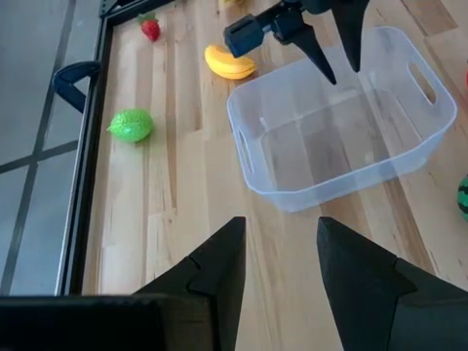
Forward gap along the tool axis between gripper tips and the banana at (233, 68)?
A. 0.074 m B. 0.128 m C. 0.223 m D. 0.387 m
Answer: D
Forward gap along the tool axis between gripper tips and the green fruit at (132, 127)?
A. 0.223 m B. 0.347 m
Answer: B
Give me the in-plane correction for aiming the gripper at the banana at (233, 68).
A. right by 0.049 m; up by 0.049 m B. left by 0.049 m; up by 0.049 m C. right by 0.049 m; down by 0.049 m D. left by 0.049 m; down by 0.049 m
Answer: B
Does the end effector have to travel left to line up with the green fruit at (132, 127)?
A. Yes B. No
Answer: A
